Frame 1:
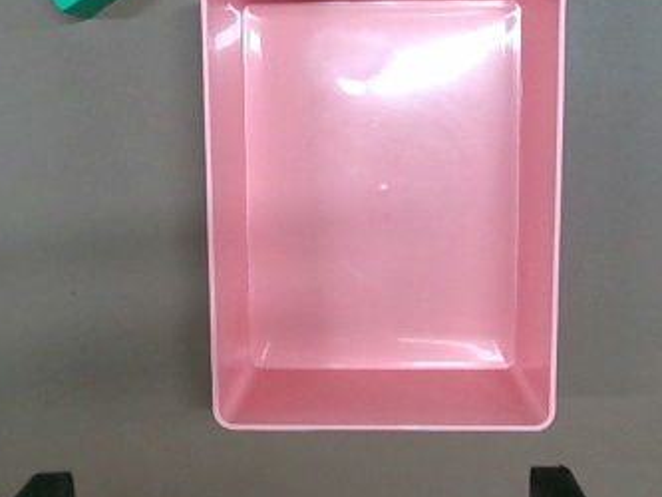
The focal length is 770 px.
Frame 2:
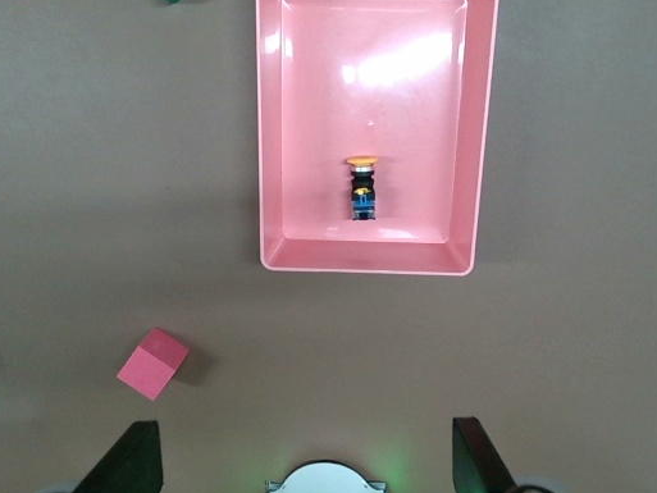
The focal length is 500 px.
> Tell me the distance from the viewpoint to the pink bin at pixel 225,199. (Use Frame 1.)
around 572mm
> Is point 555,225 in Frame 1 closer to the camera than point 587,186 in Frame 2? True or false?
true
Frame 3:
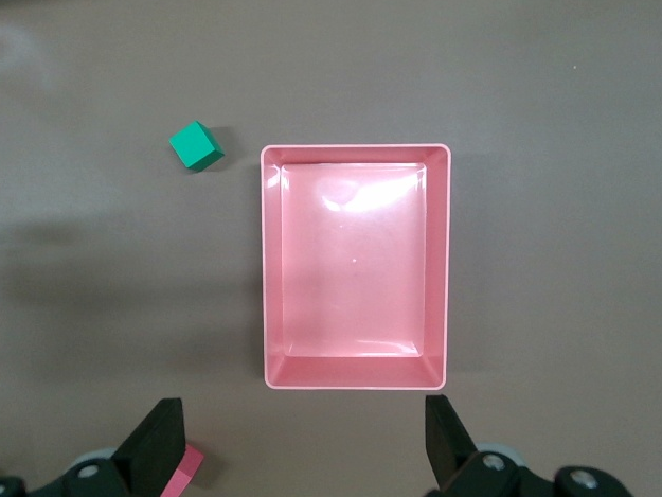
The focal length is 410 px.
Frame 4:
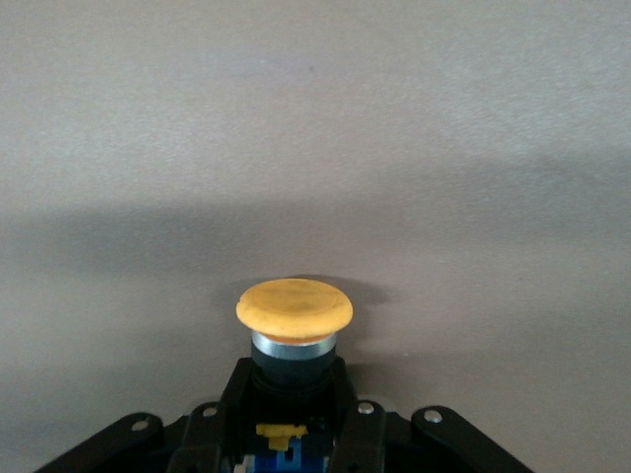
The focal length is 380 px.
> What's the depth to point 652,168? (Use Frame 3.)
around 602mm
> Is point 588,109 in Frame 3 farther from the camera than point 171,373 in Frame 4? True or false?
true
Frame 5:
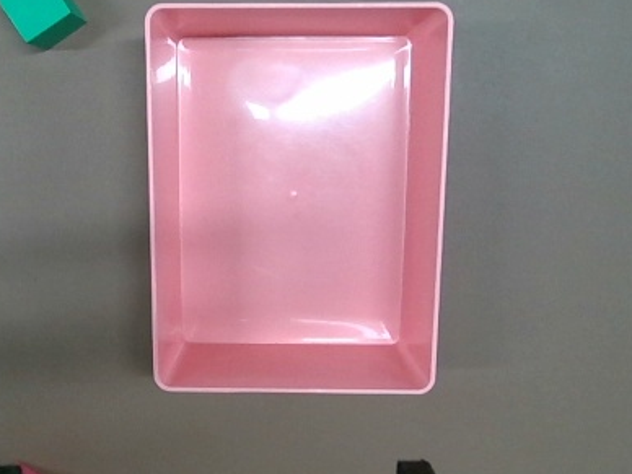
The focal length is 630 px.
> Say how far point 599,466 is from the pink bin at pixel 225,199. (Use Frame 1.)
around 381mm
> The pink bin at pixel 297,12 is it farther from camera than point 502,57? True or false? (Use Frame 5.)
false
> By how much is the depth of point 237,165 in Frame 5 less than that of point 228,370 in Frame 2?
117mm
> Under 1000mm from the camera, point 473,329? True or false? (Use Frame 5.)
true
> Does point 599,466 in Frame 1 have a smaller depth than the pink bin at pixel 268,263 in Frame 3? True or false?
false
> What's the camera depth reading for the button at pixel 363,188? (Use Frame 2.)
around 596mm
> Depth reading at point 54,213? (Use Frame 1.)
around 638mm
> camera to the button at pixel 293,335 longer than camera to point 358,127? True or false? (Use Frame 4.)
false
